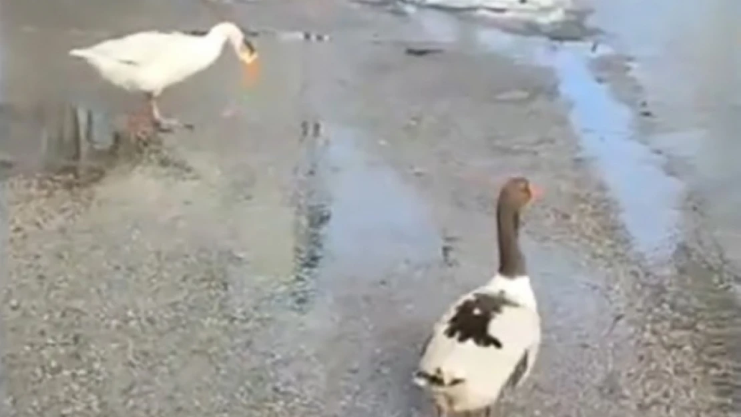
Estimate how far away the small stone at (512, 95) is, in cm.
670.7
